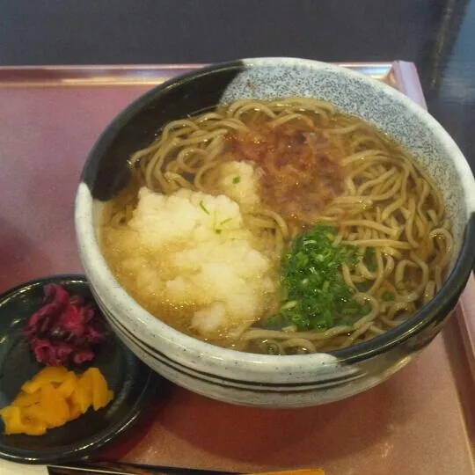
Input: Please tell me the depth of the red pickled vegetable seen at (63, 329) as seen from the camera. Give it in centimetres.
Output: 48.8 centimetres
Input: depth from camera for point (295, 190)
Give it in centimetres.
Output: 50.9 centimetres
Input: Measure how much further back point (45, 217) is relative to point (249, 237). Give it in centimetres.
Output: 7.9 centimetres
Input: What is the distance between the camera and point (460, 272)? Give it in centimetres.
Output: 42.2 centimetres
